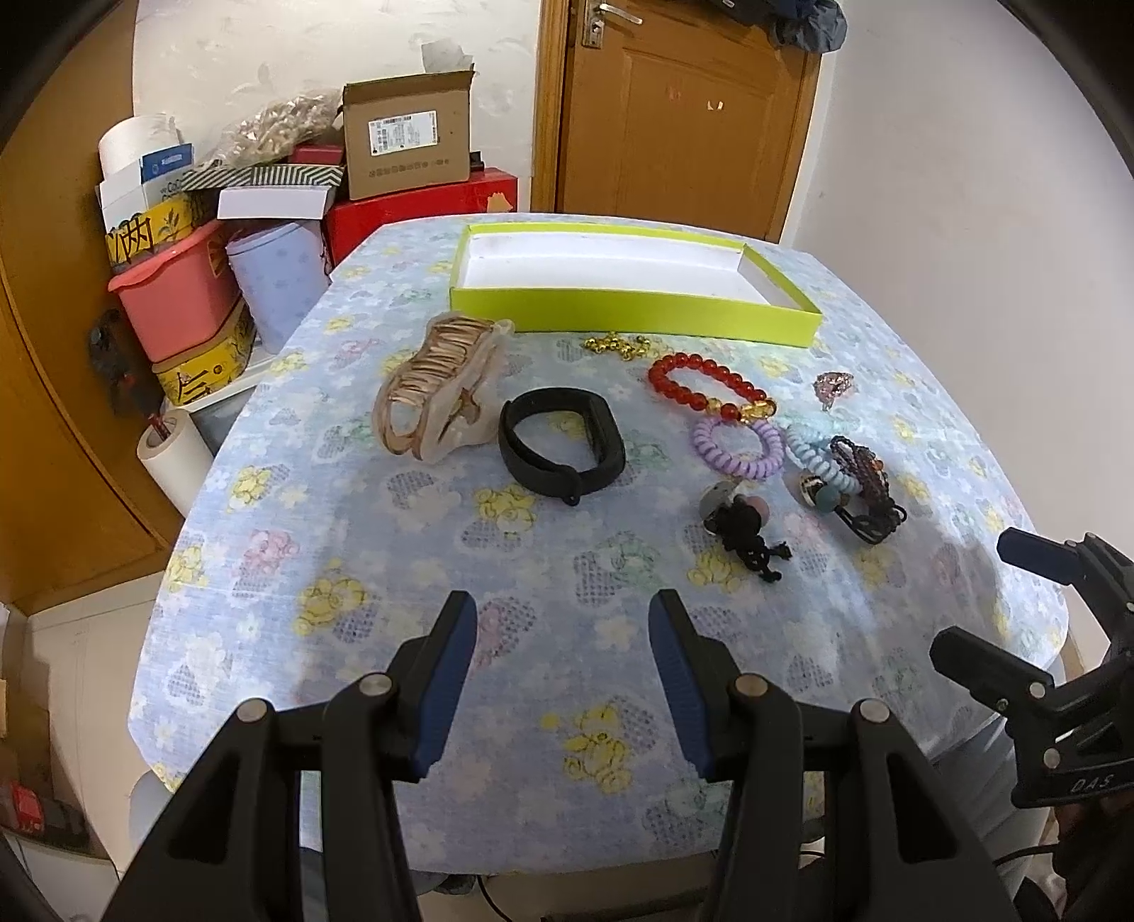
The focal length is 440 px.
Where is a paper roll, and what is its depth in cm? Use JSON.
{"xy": [186, 462], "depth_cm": 58.0}
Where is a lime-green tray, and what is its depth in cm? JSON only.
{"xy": [789, 321], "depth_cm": 27.9}
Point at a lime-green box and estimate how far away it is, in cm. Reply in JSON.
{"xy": [545, 276], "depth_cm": 33.4}
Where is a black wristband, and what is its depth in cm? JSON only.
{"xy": [549, 478], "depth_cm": 18.0}
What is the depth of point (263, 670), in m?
0.13
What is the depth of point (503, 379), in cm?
23.9
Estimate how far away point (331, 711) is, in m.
0.07
